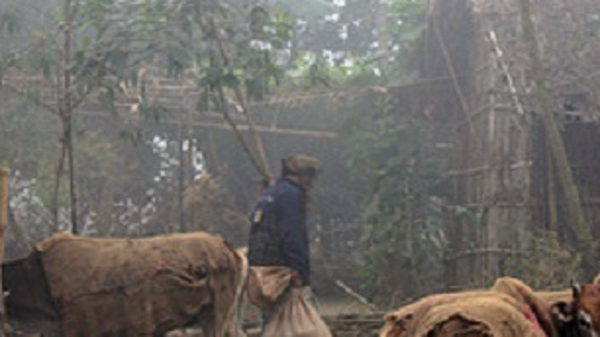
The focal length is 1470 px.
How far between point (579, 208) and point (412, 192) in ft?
12.2

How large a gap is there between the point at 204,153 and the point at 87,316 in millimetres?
11916

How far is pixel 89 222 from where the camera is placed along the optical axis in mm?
22217

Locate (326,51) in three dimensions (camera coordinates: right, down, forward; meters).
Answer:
(0.53, -2.34, 29.48)

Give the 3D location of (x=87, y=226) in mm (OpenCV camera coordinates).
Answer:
(-3152, 860, 22076)

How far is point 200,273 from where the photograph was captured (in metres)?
11.1

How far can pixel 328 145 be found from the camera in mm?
23978

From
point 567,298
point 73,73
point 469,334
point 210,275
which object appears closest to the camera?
point 469,334

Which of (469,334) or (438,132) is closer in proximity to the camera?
(469,334)

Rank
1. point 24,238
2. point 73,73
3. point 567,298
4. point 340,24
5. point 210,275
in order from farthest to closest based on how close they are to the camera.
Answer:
point 340,24 > point 24,238 > point 73,73 > point 210,275 > point 567,298

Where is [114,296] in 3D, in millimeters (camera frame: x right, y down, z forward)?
(-1345, 935, 10802)

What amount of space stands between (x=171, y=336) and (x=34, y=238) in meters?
6.81

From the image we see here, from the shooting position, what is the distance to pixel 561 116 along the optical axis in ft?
59.4

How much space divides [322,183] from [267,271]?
1201 centimetres

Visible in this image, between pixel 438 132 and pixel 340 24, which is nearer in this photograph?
pixel 438 132

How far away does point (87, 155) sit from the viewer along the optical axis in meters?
21.4

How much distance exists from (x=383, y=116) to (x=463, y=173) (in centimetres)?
143

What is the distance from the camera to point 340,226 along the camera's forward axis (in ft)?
78.3

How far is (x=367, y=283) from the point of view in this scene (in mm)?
19901

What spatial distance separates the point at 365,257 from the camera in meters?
19.6

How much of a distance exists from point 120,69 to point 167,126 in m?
7.86

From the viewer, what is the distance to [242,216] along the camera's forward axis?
2247cm

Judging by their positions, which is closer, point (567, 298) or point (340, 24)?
point (567, 298)
